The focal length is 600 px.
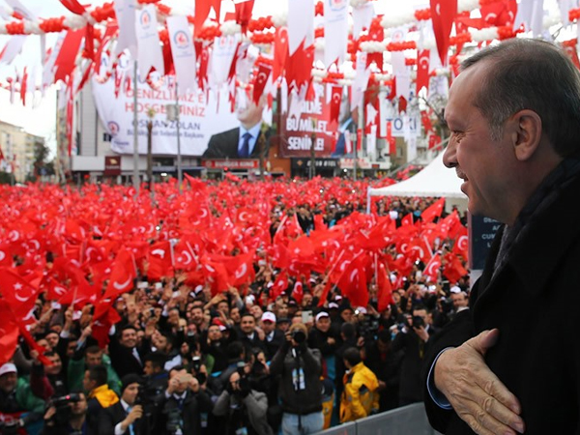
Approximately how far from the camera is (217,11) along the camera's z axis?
30.0 feet

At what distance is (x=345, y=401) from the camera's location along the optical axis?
608 cm

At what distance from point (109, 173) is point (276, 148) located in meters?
20.6

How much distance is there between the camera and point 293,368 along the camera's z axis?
579 centimetres

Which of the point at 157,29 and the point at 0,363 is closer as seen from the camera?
the point at 0,363

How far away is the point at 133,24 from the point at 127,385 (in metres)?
6.57

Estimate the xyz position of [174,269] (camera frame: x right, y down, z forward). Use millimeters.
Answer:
(-2124, 951, 11056)

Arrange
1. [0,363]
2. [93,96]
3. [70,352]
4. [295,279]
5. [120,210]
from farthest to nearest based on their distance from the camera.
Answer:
[93,96] → [120,210] → [295,279] → [70,352] → [0,363]

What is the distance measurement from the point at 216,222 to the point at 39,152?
70.9m

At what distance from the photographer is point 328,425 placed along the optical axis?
623 centimetres

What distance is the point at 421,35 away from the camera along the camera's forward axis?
11.8m

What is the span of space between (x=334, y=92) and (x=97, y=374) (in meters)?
14.9

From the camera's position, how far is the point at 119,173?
67.0m

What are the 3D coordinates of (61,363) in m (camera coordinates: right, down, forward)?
(-2.51, 1.61, 6.61)

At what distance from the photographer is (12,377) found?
222 inches

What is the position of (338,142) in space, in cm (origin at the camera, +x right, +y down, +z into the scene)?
(627, -962, 7700)

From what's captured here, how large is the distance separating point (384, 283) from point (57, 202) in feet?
56.4

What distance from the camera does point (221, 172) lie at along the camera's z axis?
69.3m

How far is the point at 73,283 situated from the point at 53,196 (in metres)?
19.0

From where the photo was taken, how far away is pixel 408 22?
10976mm

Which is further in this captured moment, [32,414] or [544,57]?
[32,414]

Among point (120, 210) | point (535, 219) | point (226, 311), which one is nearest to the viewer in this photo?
point (535, 219)

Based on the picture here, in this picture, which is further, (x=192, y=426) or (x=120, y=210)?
(x=120, y=210)
